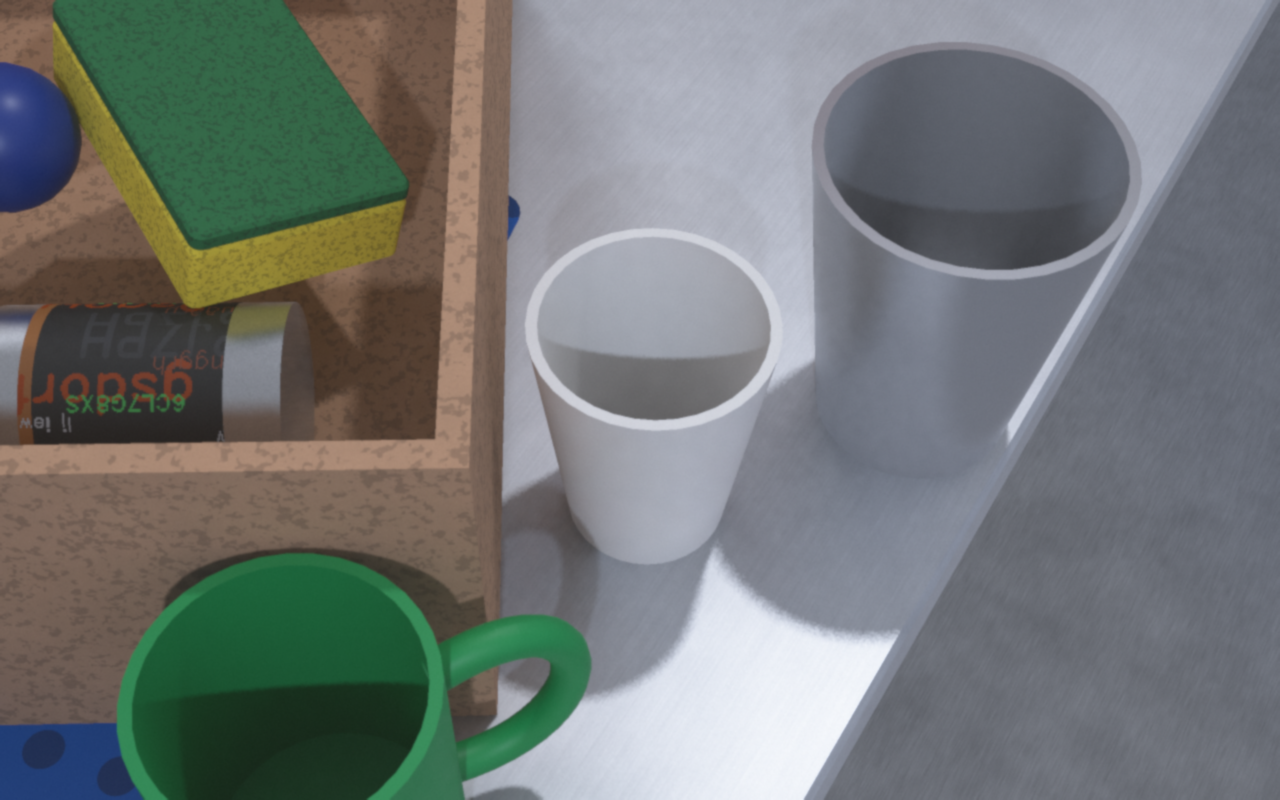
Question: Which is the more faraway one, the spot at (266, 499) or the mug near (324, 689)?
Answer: the mug near (324, 689)

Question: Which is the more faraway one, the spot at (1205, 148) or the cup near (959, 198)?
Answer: the spot at (1205, 148)

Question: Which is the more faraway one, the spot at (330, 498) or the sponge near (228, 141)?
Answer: the sponge near (228, 141)

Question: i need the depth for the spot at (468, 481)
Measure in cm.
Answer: 34.3 centimetres

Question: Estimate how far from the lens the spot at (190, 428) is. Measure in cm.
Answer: 42.9 centimetres

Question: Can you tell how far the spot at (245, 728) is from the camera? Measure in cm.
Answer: 40.4 centimetres

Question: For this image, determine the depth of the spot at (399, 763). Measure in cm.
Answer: 42.3 centimetres

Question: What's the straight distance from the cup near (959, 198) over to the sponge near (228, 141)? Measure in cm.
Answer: 20.8 centimetres

